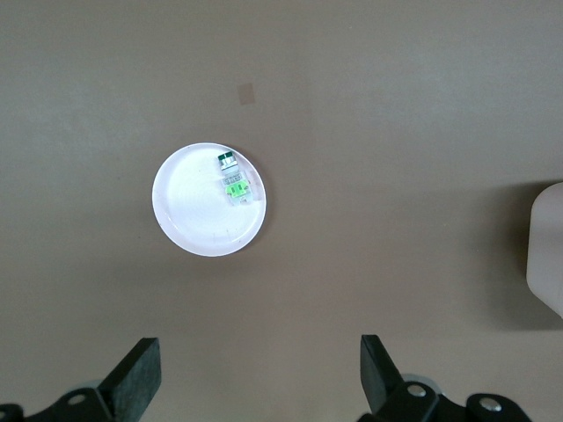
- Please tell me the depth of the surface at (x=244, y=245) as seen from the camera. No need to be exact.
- About 23 in.
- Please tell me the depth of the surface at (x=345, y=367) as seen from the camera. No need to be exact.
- About 24 in.
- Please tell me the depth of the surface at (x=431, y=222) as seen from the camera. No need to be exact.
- About 22 in.
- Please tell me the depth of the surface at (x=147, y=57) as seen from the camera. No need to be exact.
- About 21 in.
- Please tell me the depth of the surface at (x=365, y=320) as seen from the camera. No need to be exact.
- About 23 in.
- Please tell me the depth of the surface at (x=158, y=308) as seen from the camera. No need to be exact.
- About 24 in.
